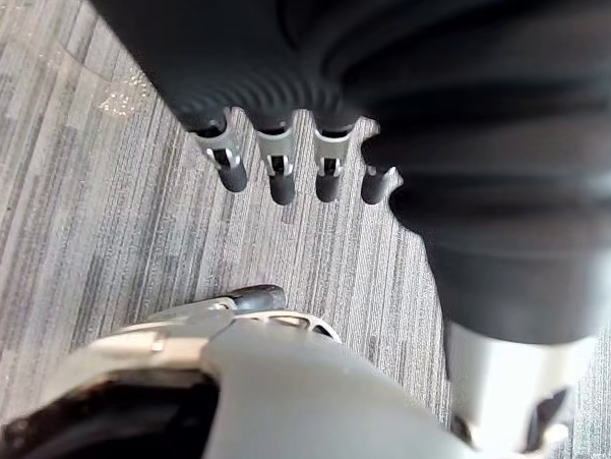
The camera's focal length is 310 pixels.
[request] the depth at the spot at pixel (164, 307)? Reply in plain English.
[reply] The scene depth at the spot at pixel (164, 307) is 52.2 cm.
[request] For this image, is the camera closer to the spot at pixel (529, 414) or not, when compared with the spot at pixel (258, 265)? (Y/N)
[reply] Y
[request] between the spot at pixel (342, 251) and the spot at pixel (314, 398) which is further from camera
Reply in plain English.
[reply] Looking at the spot at pixel (342, 251) and the spot at pixel (314, 398), the one further back is the spot at pixel (342, 251).
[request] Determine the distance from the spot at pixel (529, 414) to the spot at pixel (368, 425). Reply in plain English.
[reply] The 3D distance between the spot at pixel (529, 414) and the spot at pixel (368, 425) comes to 3.6 cm.
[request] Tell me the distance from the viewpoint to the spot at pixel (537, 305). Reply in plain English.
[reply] The distance from the camera to the spot at pixel (537, 305) is 5.7 cm.
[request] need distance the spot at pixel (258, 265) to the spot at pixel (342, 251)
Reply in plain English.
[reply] A straight line from the spot at pixel (258, 265) to the spot at pixel (342, 251) would be 16.0 cm long.
